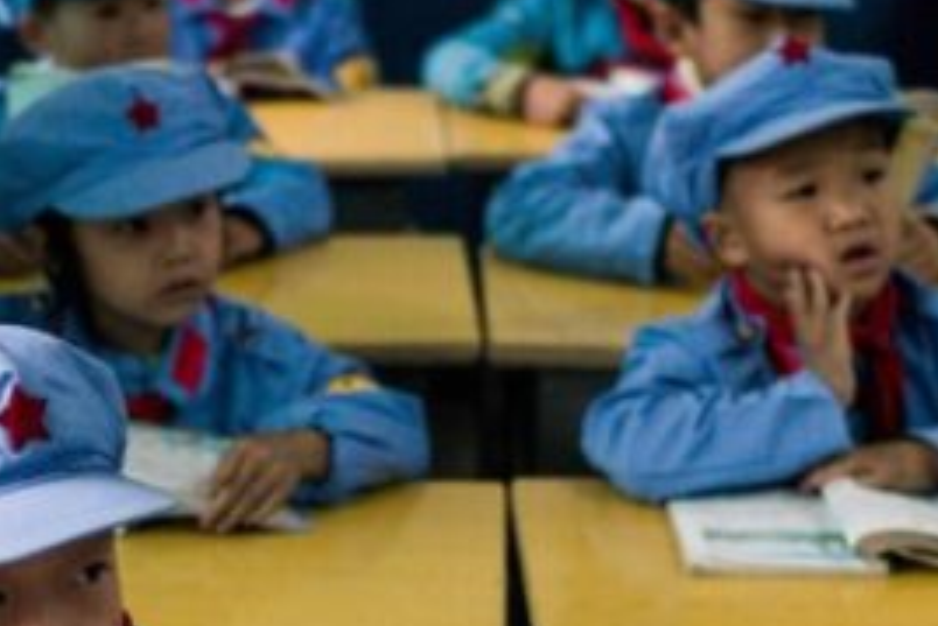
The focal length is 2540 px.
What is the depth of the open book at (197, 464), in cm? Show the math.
Edge pixels: (130, 424), (304, 525)
Real size: about 21.5 cm
Apparent size = sqrt((304 - 130)^2 + (525 - 424)^2) = 201 px
Distance from the camera = focal length * real size / apparent size = 2540 * 21.5 / 201 = 271.7 cm
